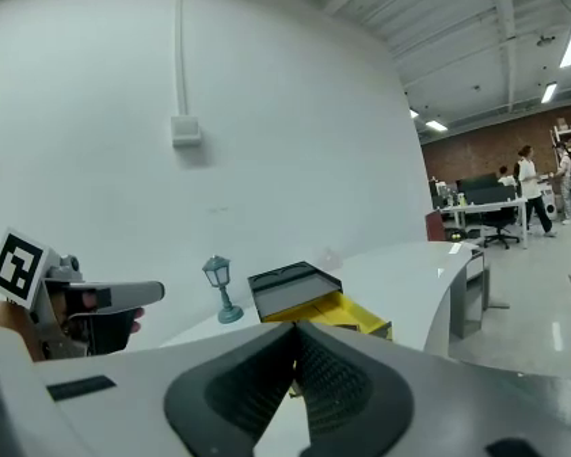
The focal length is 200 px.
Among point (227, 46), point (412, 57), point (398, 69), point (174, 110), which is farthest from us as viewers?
point (398, 69)

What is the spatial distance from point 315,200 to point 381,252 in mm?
374

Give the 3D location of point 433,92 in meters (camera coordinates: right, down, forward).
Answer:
(2.631, -2.451, 2.718)

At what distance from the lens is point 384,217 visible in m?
1.173

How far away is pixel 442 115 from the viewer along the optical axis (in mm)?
3565

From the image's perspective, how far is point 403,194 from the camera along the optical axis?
134.7cm

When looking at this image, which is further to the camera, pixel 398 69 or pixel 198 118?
pixel 398 69

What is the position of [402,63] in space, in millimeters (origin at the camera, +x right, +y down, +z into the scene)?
(1450, -2110, 1910)

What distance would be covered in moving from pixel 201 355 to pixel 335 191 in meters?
0.948

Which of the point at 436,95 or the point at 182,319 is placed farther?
the point at 436,95

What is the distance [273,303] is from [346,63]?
1526 mm

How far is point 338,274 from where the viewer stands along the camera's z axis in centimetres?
72.2

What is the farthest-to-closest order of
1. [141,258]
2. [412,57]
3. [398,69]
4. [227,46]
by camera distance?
[398,69], [412,57], [227,46], [141,258]

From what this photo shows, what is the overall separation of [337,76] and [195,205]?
1120mm

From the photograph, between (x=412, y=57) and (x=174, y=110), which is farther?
(x=412, y=57)

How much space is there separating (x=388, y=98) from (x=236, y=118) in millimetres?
1413

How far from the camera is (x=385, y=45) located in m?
1.598

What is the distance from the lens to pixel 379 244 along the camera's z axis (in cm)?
111.8

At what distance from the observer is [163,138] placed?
57.2 centimetres

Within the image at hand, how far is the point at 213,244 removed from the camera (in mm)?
646

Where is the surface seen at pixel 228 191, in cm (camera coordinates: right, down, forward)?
(-19.5, -12.4, 68.2)

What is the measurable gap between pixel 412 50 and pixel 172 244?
3027 mm

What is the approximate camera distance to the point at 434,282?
1.505 ft
